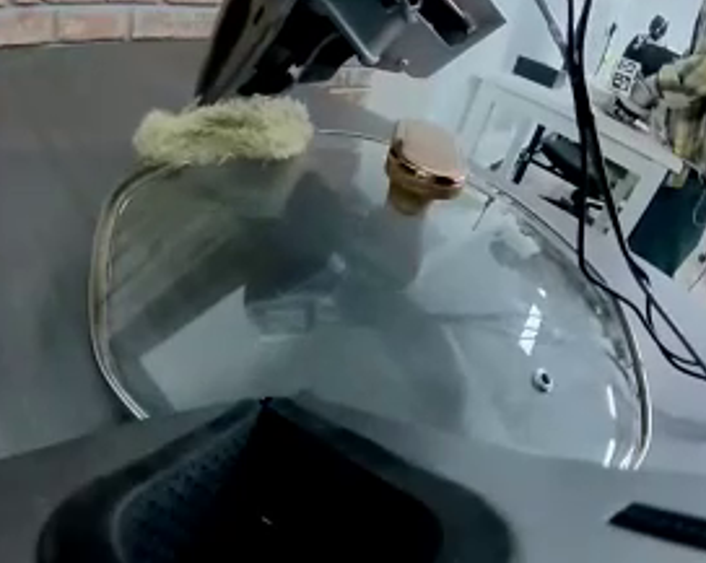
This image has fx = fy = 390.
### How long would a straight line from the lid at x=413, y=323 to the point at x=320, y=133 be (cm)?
~21.0 cm

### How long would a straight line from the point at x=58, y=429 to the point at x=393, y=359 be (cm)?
~13.0 cm

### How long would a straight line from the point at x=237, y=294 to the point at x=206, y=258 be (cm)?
~2.7 cm

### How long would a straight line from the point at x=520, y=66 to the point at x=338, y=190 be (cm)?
~132.0 cm

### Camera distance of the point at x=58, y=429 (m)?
~0.106 m

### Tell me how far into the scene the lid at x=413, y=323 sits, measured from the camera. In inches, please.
~7.5 in

